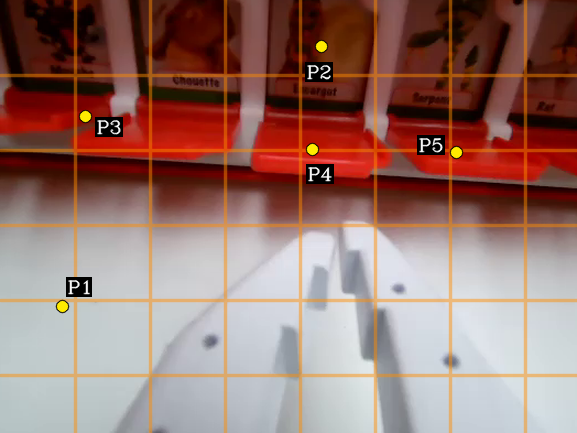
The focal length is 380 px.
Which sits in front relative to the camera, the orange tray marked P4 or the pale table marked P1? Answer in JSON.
{"answer": "orange tray"}

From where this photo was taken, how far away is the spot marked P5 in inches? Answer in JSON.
{"answer_in": 3.0}

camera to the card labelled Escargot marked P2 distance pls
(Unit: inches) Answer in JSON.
{"answer_in": 3.6}

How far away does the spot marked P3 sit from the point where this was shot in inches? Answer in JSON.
{"answer_in": 3.3}

